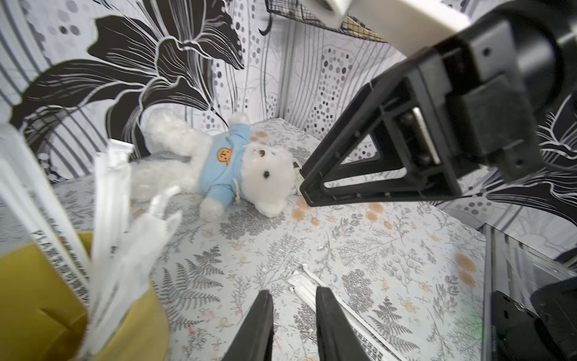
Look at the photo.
Q: How far does the TCP still need to travel forward to reach the level of the fluffy teddy?
A: about 11.6 inches
Q: Which way is the fluffy teddy from the gripper, left or right?
A: left
